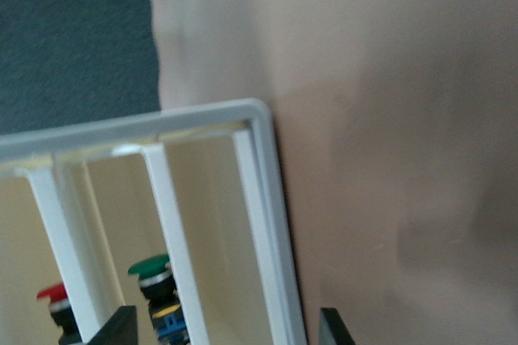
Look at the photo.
Distance of the green-capped button from the gripper fingertips? -> 13.2 cm, roughly.
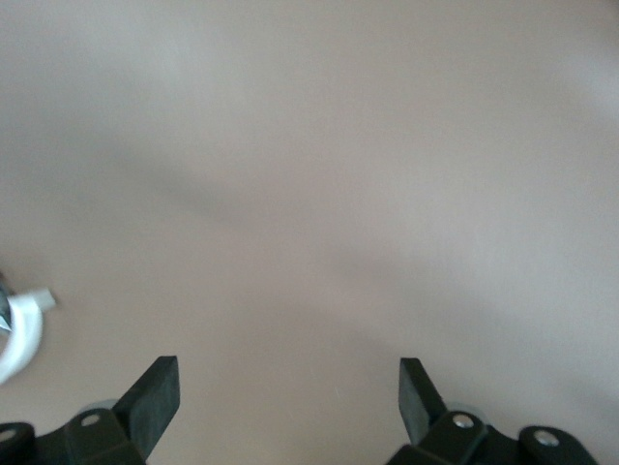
Distance of the white C-shaped clip from the gripper fingertips? -> 35.1 cm, roughly.
